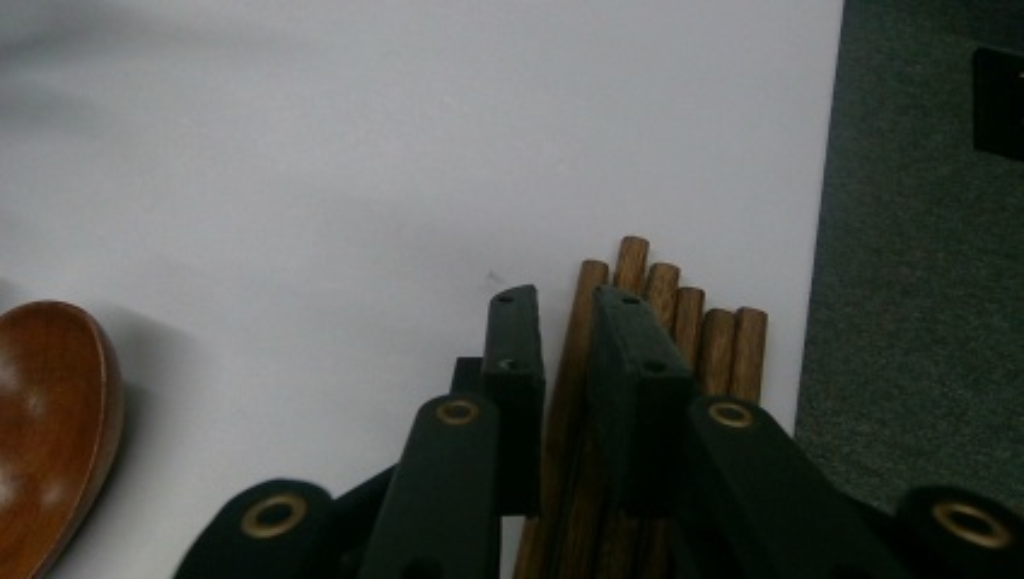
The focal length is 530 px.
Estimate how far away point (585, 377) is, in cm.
11.1
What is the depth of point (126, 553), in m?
0.101
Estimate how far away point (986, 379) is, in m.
0.836
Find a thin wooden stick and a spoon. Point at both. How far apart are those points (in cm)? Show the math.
Thin wooden stick: pixel (752, 319), depth ≈ 11.8 cm
Spoon: pixel (61, 408), depth ≈ 10.4 cm
Difference in the image plane ≈ 14.5 cm
Depth difference = 11.8 − 10.4 = 1.4 cm
Total distance = √(difference in the image plane² + depth difference²) = √(14.5² + 1.4²) = 14.6 cm
